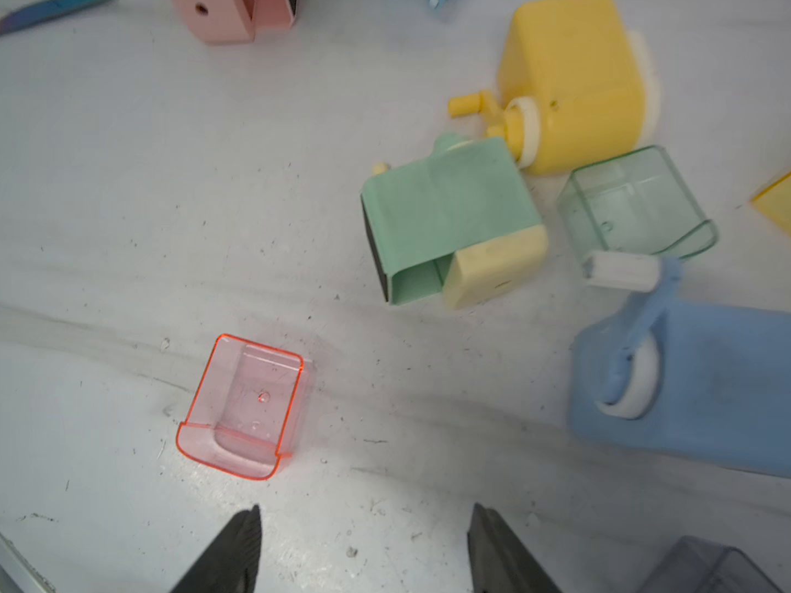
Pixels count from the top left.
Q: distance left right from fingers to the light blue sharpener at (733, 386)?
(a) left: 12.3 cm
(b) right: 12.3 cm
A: b
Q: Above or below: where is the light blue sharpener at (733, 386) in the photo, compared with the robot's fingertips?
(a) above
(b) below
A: a
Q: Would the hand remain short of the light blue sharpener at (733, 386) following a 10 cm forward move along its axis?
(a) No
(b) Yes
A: a
